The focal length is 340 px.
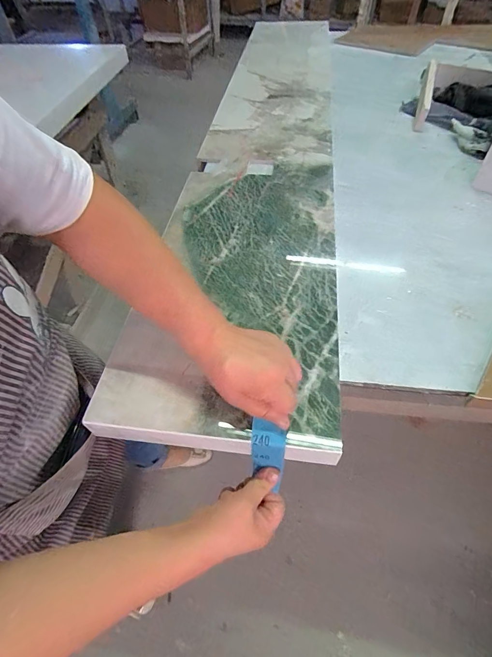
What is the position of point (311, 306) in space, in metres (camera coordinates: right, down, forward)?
(0.090, -0.031, 0.480)

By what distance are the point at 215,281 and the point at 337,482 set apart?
91.7 centimetres

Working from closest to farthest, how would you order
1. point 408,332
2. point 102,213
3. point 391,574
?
1. point 102,213
2. point 408,332
3. point 391,574

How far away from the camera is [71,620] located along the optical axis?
280 millimetres

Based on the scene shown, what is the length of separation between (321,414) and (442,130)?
76.5cm

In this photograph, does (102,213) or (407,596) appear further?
(407,596)

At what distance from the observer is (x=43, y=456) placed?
1.235ft

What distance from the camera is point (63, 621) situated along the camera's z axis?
0.279 m

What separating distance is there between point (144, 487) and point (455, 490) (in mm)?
1001

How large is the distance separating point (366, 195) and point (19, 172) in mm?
576

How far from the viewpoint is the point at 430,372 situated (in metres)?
0.416

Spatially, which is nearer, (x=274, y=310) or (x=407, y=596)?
(x=274, y=310)

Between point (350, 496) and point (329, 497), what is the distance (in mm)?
67

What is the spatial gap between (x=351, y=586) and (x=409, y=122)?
1.242 meters

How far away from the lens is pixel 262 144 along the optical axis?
76.6 centimetres

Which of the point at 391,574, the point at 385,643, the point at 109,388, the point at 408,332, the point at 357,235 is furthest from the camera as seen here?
the point at 391,574

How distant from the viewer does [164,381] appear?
416 millimetres

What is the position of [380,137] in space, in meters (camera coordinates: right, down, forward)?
(0.315, -0.447, 0.806)

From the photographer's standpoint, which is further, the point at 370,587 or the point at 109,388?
the point at 370,587

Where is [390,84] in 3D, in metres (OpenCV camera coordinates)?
(0.424, -0.713, 1.010)

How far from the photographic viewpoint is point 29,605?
0.278 metres

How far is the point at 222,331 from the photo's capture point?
36.0cm

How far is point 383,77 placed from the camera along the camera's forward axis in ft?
3.437
